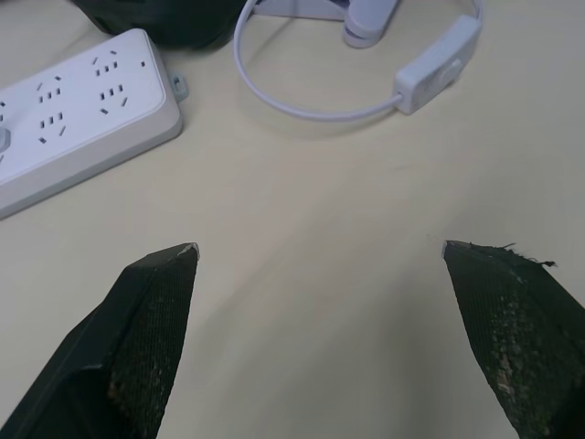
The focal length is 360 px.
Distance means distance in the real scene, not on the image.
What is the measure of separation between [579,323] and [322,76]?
200 millimetres

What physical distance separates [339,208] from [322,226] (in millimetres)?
13

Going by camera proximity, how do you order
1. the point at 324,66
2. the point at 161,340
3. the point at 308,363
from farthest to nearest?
the point at 324,66 > the point at 308,363 > the point at 161,340

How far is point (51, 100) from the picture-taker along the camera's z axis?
230 millimetres

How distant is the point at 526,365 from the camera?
6.7cm

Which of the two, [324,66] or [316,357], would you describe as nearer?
[316,357]

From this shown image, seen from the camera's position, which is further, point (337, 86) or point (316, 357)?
point (337, 86)

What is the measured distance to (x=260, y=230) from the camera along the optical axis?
0.18 metres

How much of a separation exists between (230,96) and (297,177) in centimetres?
8.4

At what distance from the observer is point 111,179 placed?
22.4 centimetres

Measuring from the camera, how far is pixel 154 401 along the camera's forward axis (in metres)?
0.07

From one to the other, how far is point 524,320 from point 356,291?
0.09m

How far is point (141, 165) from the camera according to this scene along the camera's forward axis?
22.4cm

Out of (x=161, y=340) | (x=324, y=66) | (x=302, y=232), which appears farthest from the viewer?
(x=324, y=66)

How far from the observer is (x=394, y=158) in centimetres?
18.8

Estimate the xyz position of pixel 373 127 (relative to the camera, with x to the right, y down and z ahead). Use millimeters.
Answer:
(45, -52, 200)

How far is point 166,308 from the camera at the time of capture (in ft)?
0.25

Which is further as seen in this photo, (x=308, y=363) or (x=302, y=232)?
(x=302, y=232)

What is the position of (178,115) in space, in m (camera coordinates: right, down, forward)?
(-0.071, -0.066, 0.223)

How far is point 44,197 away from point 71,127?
49 millimetres

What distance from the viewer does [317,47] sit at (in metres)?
0.24

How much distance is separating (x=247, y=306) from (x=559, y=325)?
12.3 cm

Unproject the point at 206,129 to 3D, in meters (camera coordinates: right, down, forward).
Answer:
(-0.054, -0.058, 0.227)
